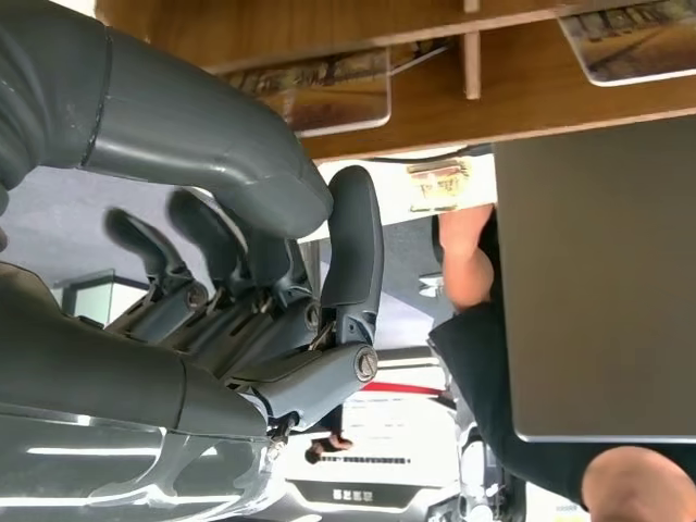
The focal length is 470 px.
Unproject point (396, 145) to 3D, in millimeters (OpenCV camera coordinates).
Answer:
(17, -42, 172)

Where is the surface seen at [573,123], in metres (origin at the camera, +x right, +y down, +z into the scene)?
(0.073, -0.045, 0.155)

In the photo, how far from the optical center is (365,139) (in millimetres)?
175

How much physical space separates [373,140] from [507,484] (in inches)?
74.40

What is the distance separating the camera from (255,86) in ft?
0.49

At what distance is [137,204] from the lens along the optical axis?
218.5 cm

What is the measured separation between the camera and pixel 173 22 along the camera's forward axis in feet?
0.51

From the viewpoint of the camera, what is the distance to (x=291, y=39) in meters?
0.14

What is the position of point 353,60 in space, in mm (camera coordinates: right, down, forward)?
(2, -62, 146)

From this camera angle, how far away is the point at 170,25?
0.16 m

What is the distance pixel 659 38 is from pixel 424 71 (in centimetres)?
7.8

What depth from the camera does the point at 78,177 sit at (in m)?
1.96

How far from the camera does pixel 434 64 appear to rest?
0.17 meters

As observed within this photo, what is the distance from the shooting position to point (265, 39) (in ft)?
0.48
